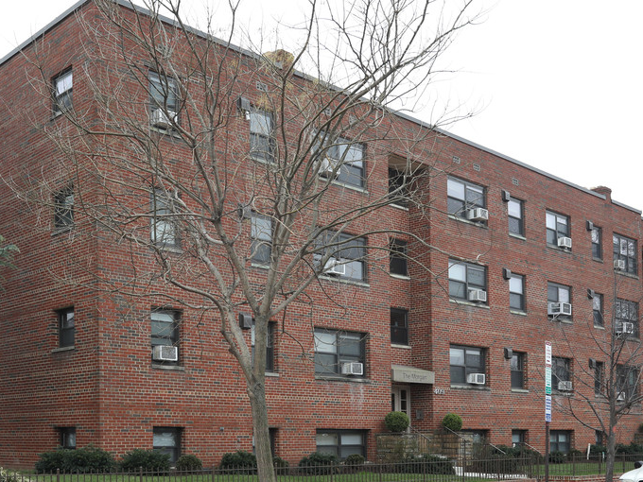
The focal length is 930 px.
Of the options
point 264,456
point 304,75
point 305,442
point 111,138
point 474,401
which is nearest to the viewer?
point 264,456

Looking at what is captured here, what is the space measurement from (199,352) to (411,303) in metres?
9.76

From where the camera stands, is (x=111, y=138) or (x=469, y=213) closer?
(x=111, y=138)

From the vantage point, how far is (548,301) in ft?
120

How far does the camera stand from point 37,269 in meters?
23.7

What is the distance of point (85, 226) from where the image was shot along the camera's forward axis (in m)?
21.4

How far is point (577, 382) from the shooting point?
36.8 metres

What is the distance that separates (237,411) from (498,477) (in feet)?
22.5

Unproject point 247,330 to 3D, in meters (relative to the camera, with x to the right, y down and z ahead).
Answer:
(-1.95, 2.34, 24.29)

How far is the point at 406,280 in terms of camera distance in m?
30.9

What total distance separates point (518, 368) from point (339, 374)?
10.2 meters

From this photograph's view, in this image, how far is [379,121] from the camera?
15990 millimetres

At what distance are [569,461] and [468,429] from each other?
413 cm

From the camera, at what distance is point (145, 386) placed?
862 inches

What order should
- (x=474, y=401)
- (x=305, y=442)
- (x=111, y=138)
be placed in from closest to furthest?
(x=111, y=138) < (x=305, y=442) < (x=474, y=401)

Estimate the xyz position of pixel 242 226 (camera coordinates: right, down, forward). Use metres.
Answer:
(-2.01, -0.37, 23.50)

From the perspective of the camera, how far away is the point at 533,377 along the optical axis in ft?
115

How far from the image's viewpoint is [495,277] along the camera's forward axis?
33671mm

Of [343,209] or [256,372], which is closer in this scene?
[256,372]

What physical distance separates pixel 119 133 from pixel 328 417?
14.7 m

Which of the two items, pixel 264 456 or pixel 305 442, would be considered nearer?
pixel 264 456

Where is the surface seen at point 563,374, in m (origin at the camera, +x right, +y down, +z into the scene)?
(9.38, 5.21, 36.88)

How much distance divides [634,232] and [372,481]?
26968mm
